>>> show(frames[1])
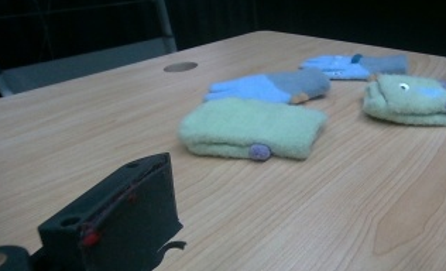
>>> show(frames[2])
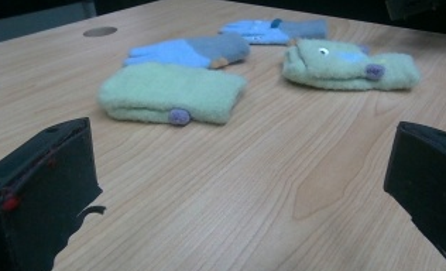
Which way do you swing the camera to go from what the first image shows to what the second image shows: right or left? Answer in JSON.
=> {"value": "right"}
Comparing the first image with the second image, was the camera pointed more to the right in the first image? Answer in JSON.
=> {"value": "no"}
